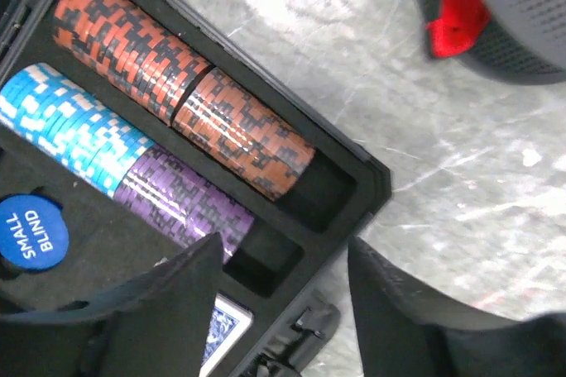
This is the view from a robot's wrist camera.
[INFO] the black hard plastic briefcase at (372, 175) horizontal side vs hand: right
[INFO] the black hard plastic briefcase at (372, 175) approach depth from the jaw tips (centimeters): 6.2
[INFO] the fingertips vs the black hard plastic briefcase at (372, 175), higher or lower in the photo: lower
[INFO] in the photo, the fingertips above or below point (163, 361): above
